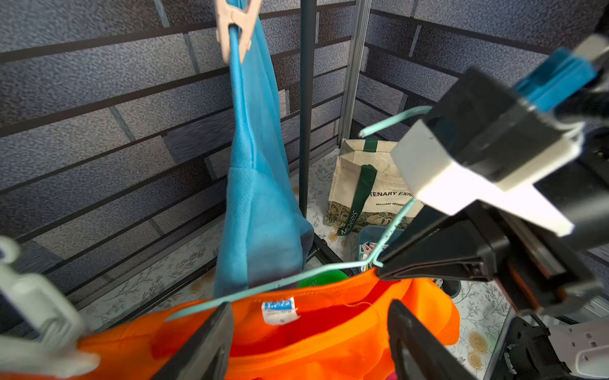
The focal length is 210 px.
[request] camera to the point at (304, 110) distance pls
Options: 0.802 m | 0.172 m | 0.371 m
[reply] 0.371 m
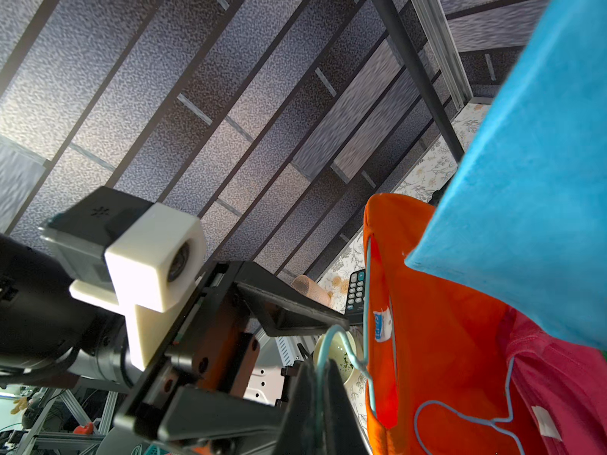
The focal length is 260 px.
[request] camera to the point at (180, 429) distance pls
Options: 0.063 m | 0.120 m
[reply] 0.120 m
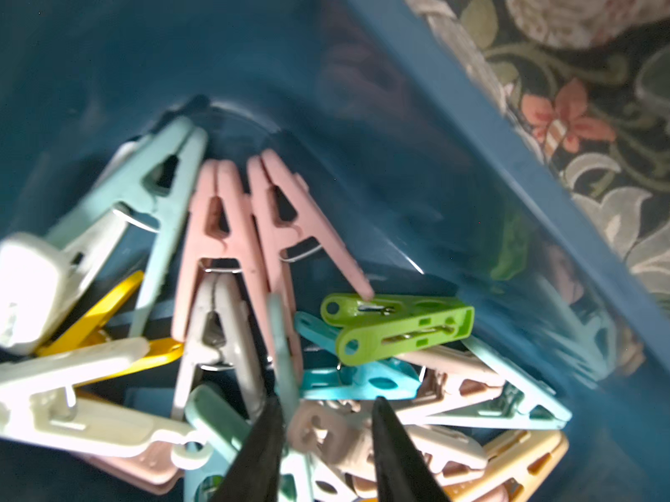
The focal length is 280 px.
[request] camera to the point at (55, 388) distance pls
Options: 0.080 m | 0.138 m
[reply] 0.080 m
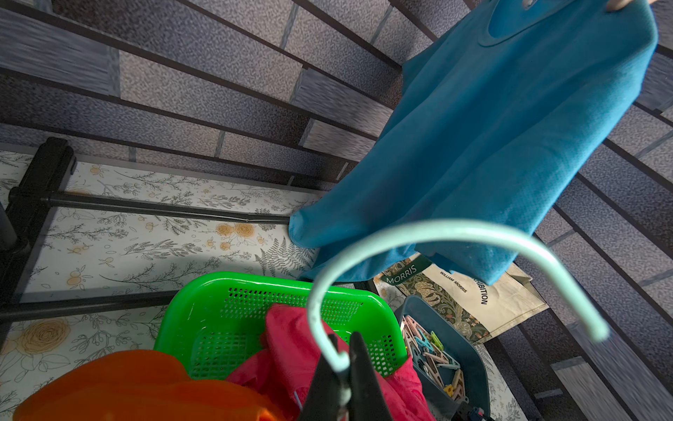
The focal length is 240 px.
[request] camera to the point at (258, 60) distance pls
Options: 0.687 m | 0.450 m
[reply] 0.450 m
